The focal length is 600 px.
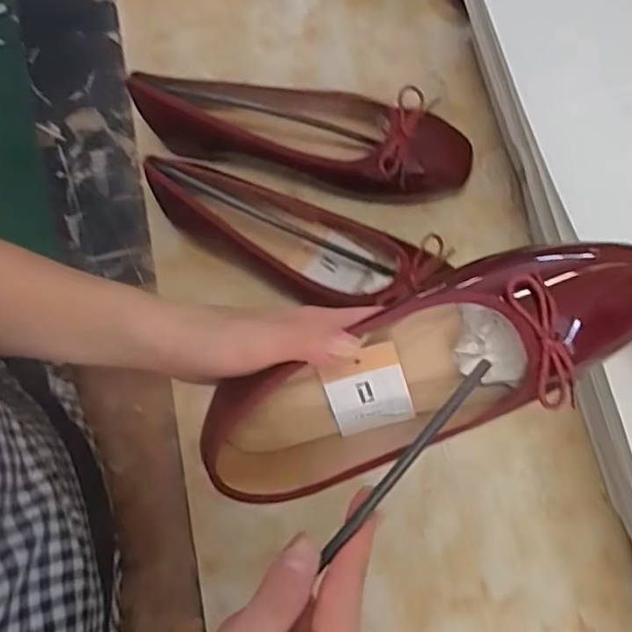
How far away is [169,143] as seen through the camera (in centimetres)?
45.7

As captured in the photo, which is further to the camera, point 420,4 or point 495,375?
point 420,4

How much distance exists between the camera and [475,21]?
0.426m

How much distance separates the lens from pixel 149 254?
47.0cm

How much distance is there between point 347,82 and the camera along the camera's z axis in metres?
0.484

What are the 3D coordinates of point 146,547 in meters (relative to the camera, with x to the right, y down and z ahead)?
(-0.117, 0.160, 0.426)

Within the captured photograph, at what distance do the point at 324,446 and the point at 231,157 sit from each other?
0.777 feet

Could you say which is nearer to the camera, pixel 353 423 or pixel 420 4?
pixel 353 423

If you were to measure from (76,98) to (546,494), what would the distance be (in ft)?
1.581

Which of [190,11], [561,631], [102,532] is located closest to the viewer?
[561,631]

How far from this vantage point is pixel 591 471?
0.413m

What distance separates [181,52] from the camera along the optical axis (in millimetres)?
487

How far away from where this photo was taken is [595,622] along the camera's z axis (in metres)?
0.397

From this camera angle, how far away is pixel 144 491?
17.12 inches

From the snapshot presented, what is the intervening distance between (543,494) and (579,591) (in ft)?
0.208

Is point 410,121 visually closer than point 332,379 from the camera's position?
No

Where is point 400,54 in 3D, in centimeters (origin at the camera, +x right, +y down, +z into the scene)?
(7.0, -21.7, 48.2)

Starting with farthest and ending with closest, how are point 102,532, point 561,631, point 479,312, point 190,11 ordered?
point 190,11, point 102,532, point 561,631, point 479,312

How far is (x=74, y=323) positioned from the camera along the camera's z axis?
1.098ft

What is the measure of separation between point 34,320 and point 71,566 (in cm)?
13.1

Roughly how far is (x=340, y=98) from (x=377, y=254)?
0.418 feet

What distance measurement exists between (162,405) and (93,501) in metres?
0.087

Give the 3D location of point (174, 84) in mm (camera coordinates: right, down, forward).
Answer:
(-100, -165, 419)
